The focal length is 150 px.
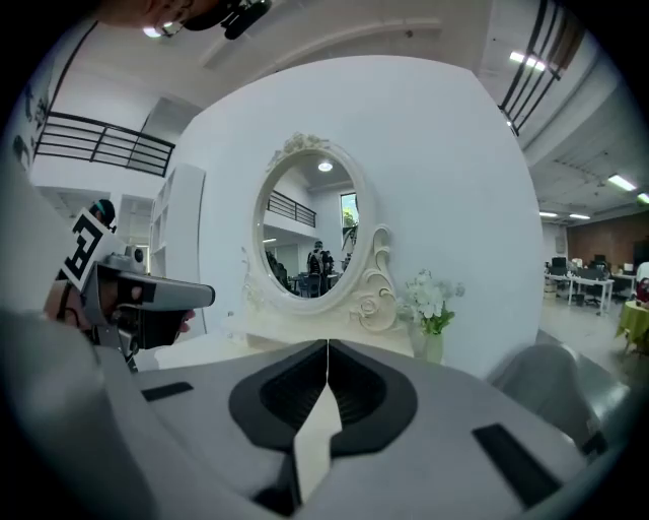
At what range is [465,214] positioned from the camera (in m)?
0.35

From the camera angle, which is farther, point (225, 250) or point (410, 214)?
point (225, 250)

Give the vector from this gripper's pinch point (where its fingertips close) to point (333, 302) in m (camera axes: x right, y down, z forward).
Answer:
(0.027, 0.075, 0.372)

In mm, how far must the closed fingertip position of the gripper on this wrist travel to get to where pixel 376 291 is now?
362

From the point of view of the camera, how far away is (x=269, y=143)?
0.64 meters

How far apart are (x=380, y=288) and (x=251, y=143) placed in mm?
1002

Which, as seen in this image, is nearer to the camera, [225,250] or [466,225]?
[466,225]

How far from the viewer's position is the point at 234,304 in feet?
2.51

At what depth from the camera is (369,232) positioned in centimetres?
42.9

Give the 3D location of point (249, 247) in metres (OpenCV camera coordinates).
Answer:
(-0.338, -0.064, 0.635)

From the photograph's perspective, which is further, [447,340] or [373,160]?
[373,160]

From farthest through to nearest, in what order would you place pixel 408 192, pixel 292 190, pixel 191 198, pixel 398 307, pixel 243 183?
pixel 191 198 > pixel 243 183 > pixel 292 190 > pixel 408 192 > pixel 398 307

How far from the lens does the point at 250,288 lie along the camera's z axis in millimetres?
643

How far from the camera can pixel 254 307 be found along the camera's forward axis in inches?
25.24

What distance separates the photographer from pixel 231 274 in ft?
2.52

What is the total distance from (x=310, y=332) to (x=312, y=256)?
270mm

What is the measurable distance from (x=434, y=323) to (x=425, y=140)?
0.56 m

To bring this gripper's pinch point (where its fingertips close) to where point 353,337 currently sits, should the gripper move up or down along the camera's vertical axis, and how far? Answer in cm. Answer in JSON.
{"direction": "down", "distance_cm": 17.9}

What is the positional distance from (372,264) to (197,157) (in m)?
2.00

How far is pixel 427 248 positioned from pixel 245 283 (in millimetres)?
730

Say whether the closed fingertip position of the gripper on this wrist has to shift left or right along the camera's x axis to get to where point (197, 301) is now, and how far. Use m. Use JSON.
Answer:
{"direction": "left", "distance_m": 0.137}

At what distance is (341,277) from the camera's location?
0.47m

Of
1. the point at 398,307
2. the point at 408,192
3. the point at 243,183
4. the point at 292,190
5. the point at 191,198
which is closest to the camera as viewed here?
the point at 398,307

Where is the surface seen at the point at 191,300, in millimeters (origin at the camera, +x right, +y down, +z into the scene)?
(-148, 42, 133)

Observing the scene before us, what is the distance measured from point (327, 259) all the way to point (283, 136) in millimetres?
625

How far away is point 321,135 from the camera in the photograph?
1.681 feet

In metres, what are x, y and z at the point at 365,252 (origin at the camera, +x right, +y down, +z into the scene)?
(0.112, -0.027, 0.436)
